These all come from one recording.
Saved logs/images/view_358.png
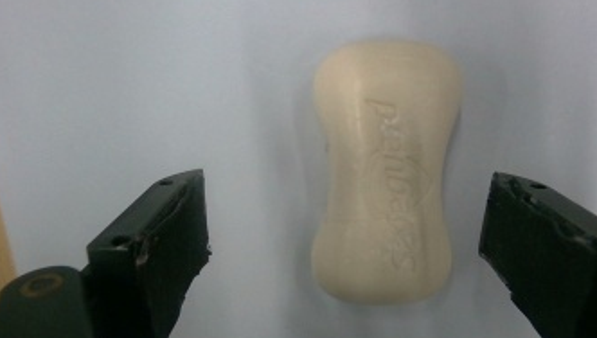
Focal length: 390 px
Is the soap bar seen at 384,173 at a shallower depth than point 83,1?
yes
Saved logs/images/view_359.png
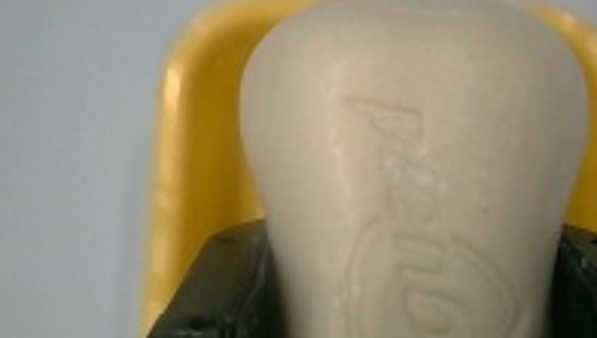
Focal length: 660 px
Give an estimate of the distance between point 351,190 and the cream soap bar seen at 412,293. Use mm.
It's about 13 mm.
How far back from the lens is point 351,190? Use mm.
Looks like 72 mm.
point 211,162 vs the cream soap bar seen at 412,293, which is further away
I think point 211,162.
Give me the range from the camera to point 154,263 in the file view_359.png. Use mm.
Close to 126 mm.
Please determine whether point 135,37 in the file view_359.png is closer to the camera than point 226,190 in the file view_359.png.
no
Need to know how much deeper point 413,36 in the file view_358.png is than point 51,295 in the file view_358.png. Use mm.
That's about 89 mm.
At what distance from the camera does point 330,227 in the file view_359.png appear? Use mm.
Approximately 72 mm.
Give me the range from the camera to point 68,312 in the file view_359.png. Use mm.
Somewhere near 157 mm.
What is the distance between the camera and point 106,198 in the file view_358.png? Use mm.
Around 160 mm.
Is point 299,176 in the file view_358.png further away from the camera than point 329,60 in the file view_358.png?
yes
